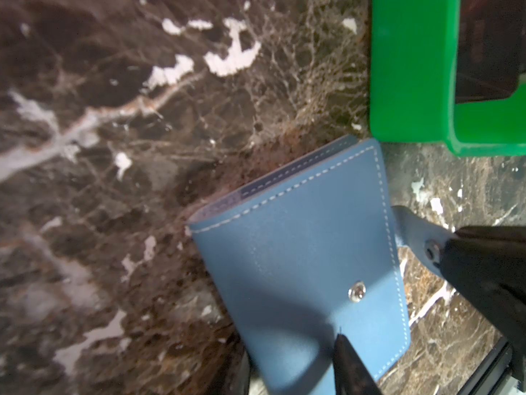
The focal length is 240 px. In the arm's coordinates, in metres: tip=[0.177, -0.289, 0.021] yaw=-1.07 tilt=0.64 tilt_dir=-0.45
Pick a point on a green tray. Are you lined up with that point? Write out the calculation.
Green tray: at (415, 110)
Where the gripper would land if lowered straight down: (287, 350)
Error right in the image ≈ 0.044 m
Error up in the image ≈ 0.085 m
Image right, in the arm's axes = (cos(yaw), sin(yaw)) = (cos(-1.07), sin(-1.07)) = (0.480, -0.877)
Image up, in the arm's axes = (-sin(yaw), cos(yaw)) = (0.877, 0.480)
Move = error right · image right + error up · image up = 0.044 · (0.480, -0.877) + 0.085 · (0.877, 0.480) = (0.096, 0.002) m
Goal = tip + move = (0.177, -0.289) + (0.096, 0.002) = (0.273, -0.287) m
Length of the move = √(0.096² + 0.002²) = 0.096 m
Lined up (within 0.02 m)? 0.096 ≥ 0.02, so no
